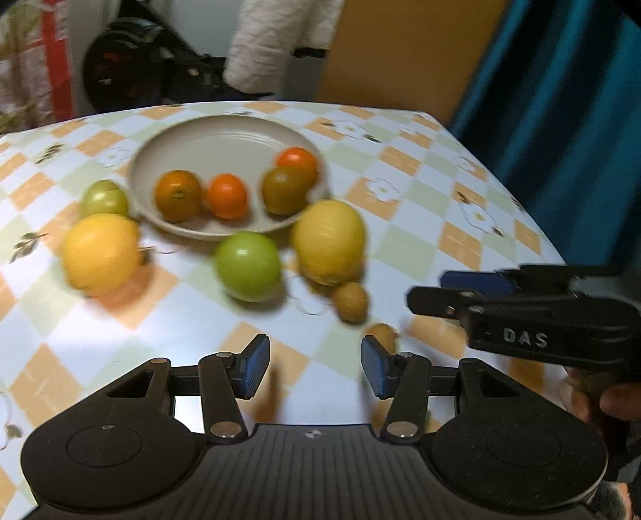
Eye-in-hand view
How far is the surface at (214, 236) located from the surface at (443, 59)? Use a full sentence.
Between the surface at (214, 236) and the surface at (443, 59), the distance is 61.3 centimeters.
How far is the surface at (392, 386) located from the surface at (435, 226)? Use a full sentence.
Between the surface at (392, 386) and the surface at (435, 226), the distance is 25.6 centimeters.
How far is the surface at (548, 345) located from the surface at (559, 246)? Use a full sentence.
Between the surface at (548, 345) and the surface at (559, 246), the distance is 53.6 centimeters.
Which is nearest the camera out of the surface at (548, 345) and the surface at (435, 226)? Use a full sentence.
Out of the surface at (548, 345) and the surface at (435, 226), closest to the camera is the surface at (548, 345).
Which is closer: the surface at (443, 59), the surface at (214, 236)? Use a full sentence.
Of the surface at (443, 59) and the surface at (214, 236), the camera is closer to the surface at (214, 236).
